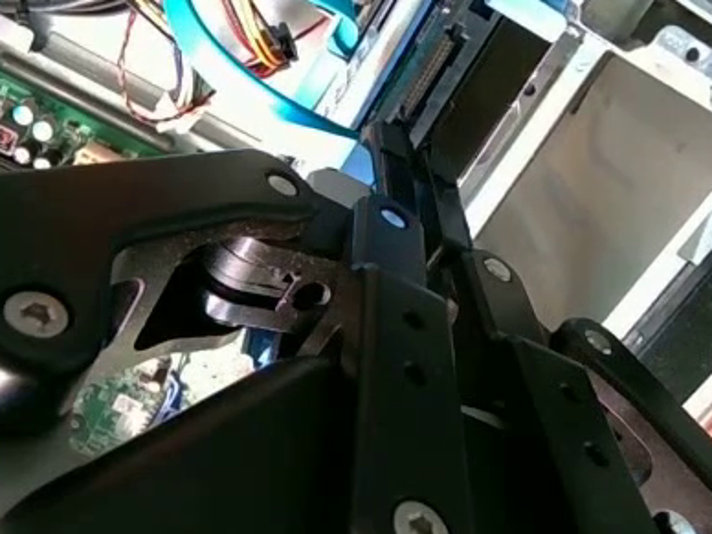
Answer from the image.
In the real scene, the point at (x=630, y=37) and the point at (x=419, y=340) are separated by 100 millimeters, point to point.
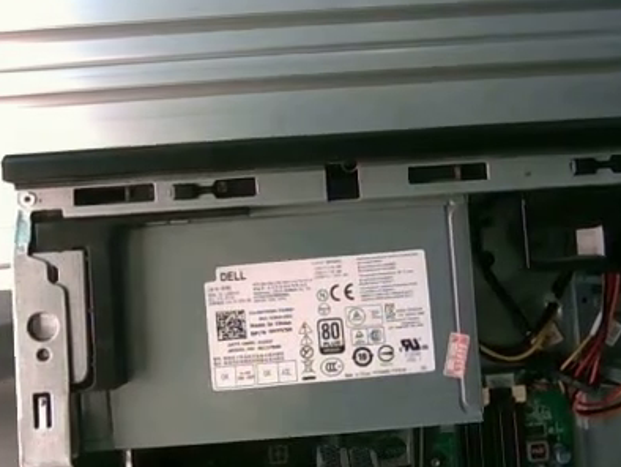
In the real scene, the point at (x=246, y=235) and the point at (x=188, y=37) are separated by 211 millimeters, point to point.
